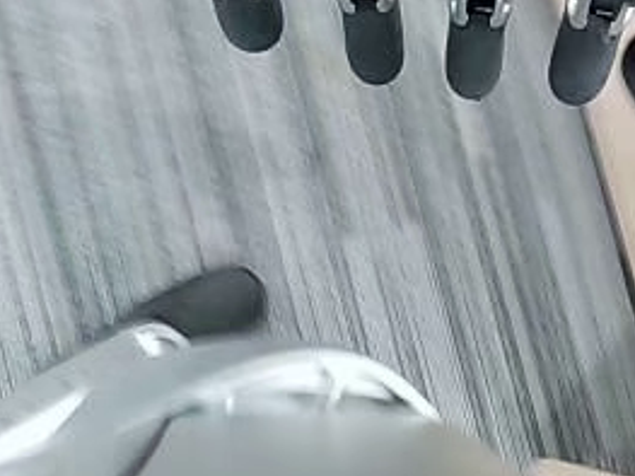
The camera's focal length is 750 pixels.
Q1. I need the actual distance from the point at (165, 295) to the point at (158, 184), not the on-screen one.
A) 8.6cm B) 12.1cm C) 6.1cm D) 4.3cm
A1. A

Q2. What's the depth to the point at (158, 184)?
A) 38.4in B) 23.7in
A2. B

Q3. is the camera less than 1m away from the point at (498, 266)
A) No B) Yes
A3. B

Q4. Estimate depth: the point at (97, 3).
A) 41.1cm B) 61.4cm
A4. B

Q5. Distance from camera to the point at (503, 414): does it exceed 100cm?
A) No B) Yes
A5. A

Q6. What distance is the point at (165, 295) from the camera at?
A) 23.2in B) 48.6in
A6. A

